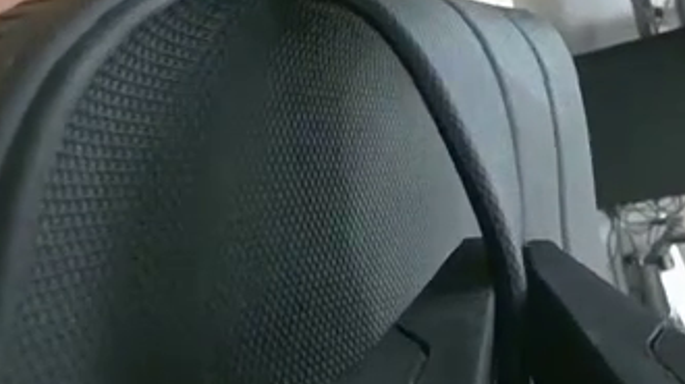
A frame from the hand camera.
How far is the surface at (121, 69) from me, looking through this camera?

Maybe 9.2 centimeters.

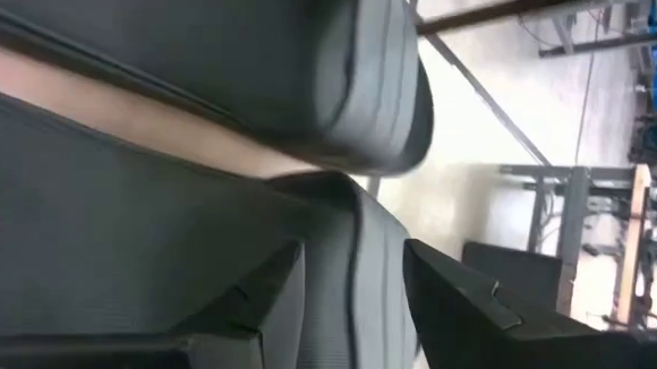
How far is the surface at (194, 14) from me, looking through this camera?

Maybe 12.7 centimeters.

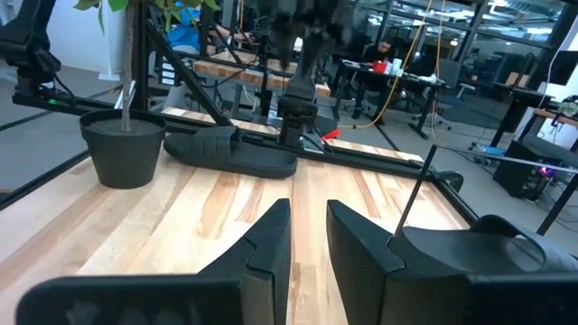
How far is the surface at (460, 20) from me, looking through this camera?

Maybe 417.1 centimeters.

